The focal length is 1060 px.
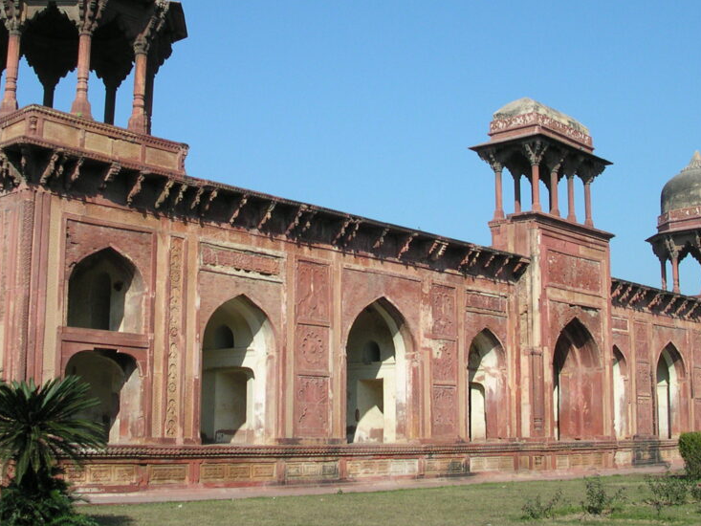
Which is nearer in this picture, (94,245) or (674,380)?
(94,245)

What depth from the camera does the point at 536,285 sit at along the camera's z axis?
90.1 feet

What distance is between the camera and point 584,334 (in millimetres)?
29592

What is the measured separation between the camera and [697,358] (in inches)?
1487

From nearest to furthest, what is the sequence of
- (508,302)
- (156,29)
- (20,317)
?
(20,317)
(156,29)
(508,302)

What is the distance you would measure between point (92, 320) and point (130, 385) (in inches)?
63.3

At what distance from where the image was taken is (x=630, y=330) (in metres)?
33.1

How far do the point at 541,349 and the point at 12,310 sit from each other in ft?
48.4

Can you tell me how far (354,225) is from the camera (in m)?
22.5

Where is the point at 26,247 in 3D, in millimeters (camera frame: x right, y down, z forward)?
(-5096, -252, 16778)

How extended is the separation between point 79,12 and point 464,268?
449 inches

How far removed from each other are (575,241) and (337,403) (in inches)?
410

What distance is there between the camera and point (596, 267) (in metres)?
30.0

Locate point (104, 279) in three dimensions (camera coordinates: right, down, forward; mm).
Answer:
(-4444, 300, 19278)

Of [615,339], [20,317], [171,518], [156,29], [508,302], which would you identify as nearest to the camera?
[171,518]

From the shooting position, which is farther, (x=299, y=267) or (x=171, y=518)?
(x=299, y=267)

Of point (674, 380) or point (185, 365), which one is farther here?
point (674, 380)

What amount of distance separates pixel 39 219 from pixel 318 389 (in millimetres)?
7032

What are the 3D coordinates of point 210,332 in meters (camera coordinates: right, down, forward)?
(-2.89, 1.43, 22.03)

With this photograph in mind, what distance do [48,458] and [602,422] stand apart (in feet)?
69.2

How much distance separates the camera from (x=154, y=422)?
18243 mm

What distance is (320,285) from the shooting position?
21.9 meters

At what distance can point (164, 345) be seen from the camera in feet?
61.1
